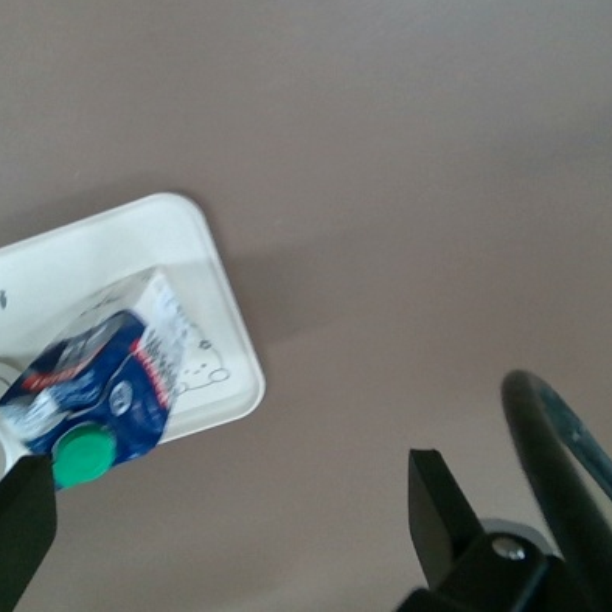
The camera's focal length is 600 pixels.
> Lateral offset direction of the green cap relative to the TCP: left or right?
left
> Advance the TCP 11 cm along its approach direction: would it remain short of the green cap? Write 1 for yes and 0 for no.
1
